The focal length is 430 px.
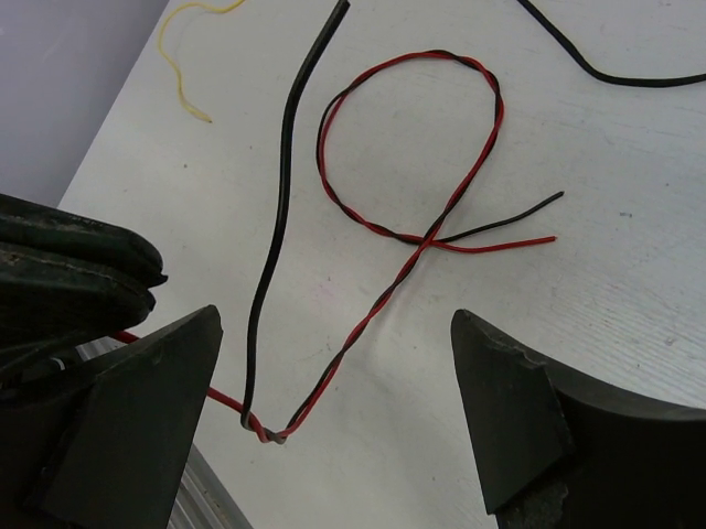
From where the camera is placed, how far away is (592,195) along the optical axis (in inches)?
10.78

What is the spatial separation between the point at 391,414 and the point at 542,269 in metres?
0.144

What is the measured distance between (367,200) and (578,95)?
170mm

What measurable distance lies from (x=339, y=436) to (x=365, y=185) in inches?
8.03

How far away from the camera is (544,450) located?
8.1 cm

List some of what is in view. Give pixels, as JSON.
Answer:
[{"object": "single black cable", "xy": [285, 143]}, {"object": "yellow cable", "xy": [175, 67]}]

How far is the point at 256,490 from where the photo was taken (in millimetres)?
352

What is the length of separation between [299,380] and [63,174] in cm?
59.9

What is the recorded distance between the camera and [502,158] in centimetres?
31.1

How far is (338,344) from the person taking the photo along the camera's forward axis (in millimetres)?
345

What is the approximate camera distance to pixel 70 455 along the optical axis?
69 mm

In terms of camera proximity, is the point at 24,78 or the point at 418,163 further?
the point at 24,78

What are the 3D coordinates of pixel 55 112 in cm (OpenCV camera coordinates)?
(-45.3, -24.1, 64.9)

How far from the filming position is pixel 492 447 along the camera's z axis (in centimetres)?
11.0

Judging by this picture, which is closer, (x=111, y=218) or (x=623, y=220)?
(x=623, y=220)

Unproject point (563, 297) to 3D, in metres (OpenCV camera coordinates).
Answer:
(0.131, 0.016, 0.269)

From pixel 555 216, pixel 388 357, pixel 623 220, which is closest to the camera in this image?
pixel 623 220

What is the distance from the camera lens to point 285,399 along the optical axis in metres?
0.359
